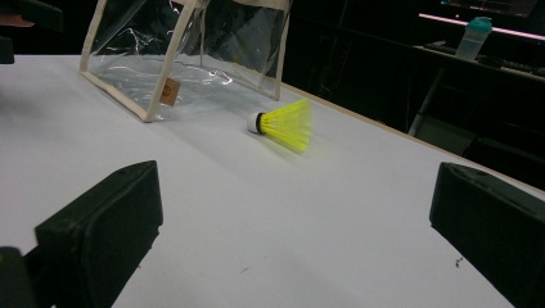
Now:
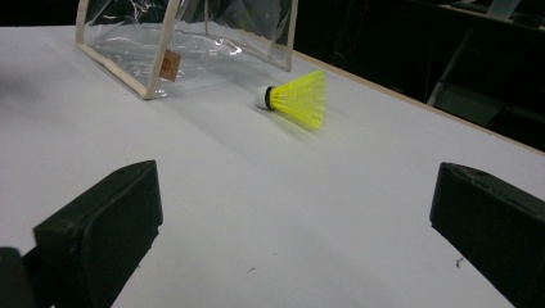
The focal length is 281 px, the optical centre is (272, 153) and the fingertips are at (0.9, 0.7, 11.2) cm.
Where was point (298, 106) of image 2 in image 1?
[286, 130]
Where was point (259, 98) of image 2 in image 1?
[250, 123]
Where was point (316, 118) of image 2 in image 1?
[303, 142]
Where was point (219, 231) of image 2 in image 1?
[213, 237]
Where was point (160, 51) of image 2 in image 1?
[161, 79]
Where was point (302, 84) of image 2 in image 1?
[289, 110]
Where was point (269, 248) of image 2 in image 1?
[260, 252]
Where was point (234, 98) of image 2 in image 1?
[227, 123]
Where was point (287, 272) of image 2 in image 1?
[277, 273]
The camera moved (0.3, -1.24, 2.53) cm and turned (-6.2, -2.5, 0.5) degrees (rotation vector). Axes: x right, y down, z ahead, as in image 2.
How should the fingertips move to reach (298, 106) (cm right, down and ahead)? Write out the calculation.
Same point in image 1: (286, 130)
Lens distortion: small
Corrected for the turn = (286, 130) rotated by (6.2, 2.5, -0.5) degrees = (298, 99)
Parallax in y = 99 - 106 = -7 px, too small to triangulate
Depth by eye: about 30.3 cm
Right of the camera = (x - centre x) * depth / focal length = (298 - 272) * 30.3 / 281 = 2.8 cm
Down from the camera = (y - centre y) * depth / focal length = (106 - 153) * 30.3 / 281 = -5.1 cm
From the fingertips = (right, down, depth) - fingertips = (2.8, -5.1, 30.3) - (0.9, 0.7, 11.2) = (1.9, -5.8, 19.1) cm
Would closing now pinch that exact spot? no
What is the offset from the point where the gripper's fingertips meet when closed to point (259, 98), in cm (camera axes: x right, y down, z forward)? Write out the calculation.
Same point in image 1: (250, 123)
Lens distortion: small
Corrected for the turn = (250, 123) rotated by (6.2, 2.5, -0.5) degrees = (262, 92)
Parallax in y = 92 - 98 = -6 px, too small to triangulate
Depth by eye: about 33.3 cm
Right of the camera = (x - centre x) * depth / focal length = (259 - 272) * 33.3 / 281 = -1.5 cm
Down from the camera = (y - centre y) * depth / focal length = (98 - 153) * 33.3 / 281 = -6.5 cm
From the fingertips = (right, down, depth) - fingertips = (-1.5, -6.5, 33.3) - (0.9, 0.7, 11.2) = (-2.4, -7.2, 22.1) cm
Would closing now pinch that exact spot? no
